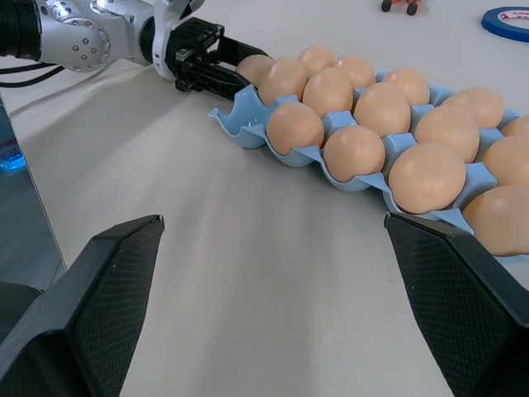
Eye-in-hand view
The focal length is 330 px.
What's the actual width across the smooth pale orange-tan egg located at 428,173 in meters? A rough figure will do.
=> 0.05
